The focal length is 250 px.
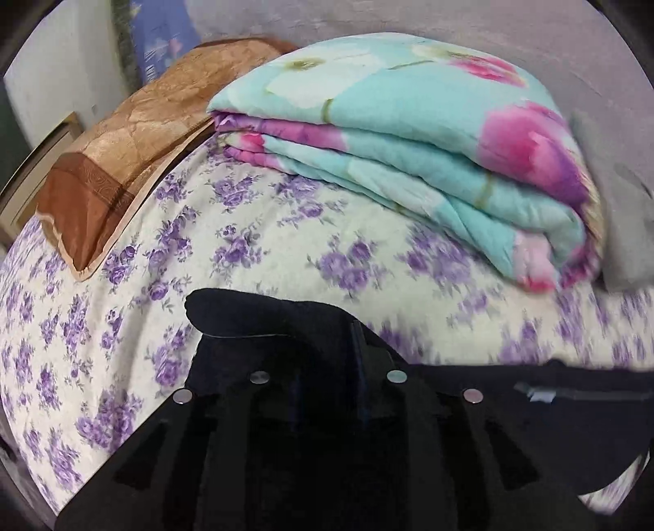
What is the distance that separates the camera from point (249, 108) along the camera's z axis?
0.692ft

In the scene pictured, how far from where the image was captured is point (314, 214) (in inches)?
8.30

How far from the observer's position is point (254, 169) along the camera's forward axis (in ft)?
0.808

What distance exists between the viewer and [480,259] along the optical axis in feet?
0.608

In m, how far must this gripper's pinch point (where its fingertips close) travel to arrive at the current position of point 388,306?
0.061

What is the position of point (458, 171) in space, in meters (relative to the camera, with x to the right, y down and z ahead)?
(0.100, -0.073, 0.160)

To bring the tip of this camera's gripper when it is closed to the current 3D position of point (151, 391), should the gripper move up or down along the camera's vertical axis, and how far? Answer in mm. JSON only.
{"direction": "down", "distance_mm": 53}

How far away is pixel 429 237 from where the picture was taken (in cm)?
19.9

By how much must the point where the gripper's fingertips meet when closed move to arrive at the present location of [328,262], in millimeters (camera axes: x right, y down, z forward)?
(3, -39, 57)

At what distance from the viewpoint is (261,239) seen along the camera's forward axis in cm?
19.8

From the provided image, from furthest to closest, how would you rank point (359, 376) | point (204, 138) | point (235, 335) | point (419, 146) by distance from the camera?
1. point (204, 138)
2. point (419, 146)
3. point (235, 335)
4. point (359, 376)

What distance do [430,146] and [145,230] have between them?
0.875 feet

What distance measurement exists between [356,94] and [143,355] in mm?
264

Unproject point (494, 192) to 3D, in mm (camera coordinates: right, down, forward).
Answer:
(128, -58, 152)

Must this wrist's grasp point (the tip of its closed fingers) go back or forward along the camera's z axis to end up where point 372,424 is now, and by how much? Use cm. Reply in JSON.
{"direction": "back", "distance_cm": 6.6}

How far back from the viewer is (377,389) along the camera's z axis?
0.246ft

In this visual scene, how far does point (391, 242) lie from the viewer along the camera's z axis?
197 mm

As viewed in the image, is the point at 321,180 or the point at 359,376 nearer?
the point at 359,376

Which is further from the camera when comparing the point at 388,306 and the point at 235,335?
the point at 388,306

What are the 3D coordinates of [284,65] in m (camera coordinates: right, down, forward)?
(-0.046, -0.228, 0.212)

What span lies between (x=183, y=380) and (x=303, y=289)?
10.8 cm

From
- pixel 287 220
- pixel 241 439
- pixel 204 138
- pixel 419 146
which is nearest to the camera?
pixel 241 439

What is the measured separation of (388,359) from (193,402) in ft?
0.235

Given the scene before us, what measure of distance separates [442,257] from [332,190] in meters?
0.114

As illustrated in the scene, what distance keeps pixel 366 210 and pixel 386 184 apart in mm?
30

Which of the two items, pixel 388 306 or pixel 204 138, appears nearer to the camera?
pixel 388 306

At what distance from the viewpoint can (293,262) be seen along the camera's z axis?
0.188m
